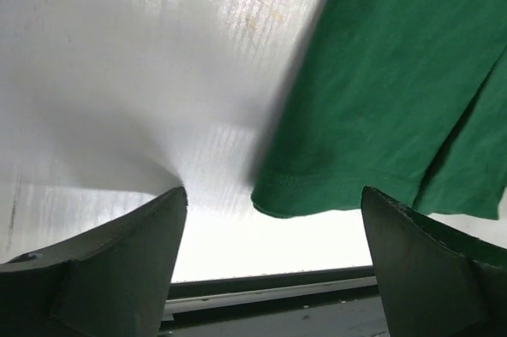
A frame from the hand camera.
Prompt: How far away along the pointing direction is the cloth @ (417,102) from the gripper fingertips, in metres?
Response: 0.055 m

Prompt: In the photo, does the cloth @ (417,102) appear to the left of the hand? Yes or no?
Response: no

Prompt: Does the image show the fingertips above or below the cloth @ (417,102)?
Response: below

